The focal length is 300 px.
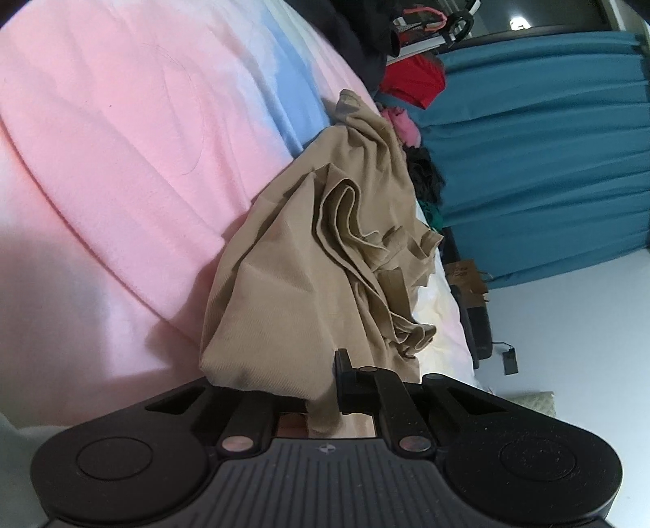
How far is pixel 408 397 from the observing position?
8.0 centimetres

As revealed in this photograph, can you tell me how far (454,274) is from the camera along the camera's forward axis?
5.650 ft

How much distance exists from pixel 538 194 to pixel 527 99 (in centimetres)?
60.8

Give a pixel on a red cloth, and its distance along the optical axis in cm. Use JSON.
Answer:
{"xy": [414, 81], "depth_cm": 100.7}

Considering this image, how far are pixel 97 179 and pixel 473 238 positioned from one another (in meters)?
2.009

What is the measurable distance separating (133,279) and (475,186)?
5.943ft

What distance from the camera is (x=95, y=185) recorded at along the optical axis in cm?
9.0

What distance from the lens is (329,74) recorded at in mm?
366

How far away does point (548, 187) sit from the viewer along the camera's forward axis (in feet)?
4.749

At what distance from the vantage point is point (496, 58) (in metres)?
1.024

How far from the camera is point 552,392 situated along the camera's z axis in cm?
129.8

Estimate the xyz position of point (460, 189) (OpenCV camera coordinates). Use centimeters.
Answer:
(75.7, -54.1, 158.2)

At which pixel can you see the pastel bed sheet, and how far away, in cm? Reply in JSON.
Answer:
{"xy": [121, 142], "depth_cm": 10.1}

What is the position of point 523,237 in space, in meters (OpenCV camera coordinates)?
(1.309, -0.299, 1.727)

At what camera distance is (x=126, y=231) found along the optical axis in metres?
0.103

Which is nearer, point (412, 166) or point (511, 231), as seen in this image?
point (412, 166)

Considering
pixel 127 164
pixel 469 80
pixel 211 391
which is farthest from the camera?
pixel 469 80

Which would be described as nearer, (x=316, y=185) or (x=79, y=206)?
(x=79, y=206)

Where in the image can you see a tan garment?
[325, 252]

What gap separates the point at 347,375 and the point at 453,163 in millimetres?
1682
